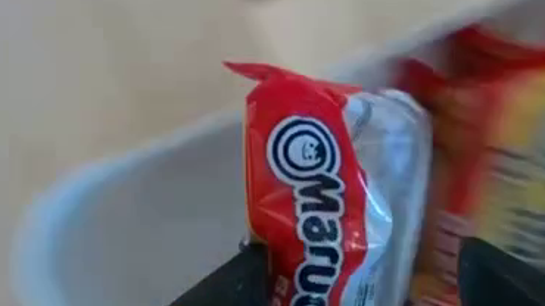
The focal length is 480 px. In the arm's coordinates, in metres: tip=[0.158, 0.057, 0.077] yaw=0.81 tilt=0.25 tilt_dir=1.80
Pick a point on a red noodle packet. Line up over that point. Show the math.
Red noodle packet: at (323, 289)
Spot straight below the gripper: (361, 270)
Gap right in the image ≈ -0.010 m
Gap up in the image ≈ -0.001 m
Image right, in the arm's axes = (cos(yaw), sin(yaw)) = (cos(0.81), sin(0.81)) = (0.689, 0.724)
Image up, in the arm's axes = (-sin(yaw), cos(yaw)) = (-0.724, 0.689)
Move = gap right * image right + gap up * image up = -0.010 * (0.689, 0.724) + (-0.001) * (-0.724, 0.689) = (-0.006, -0.008) m
New position = tip + move = (0.158, 0.057) + (-0.006, -0.008) = (0.152, 0.049) m
Distance to move = sqrt((-0.006)^2 + (-0.008)^2) = 0.010 m
Lined up to begin with (within 0.02 m)? 0.010 < 0.02, so yes
